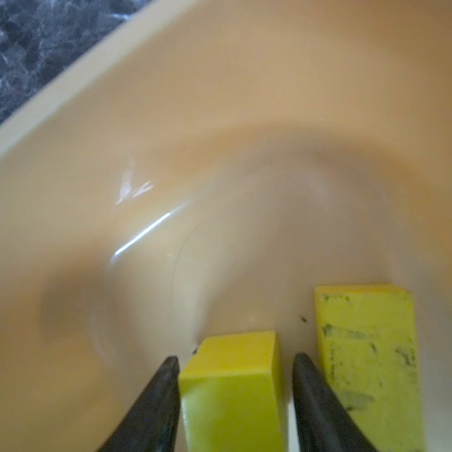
> If the scuffed yellow block @ (368,351) and the small yellow block @ (231,391) swapped places, which way would the small yellow block @ (231,391) have to move across the image, right or left?
right
> From this camera angle, which side of the small yellow block @ (231,391) should you search to find the scuffed yellow block @ (368,351): left or right?
right
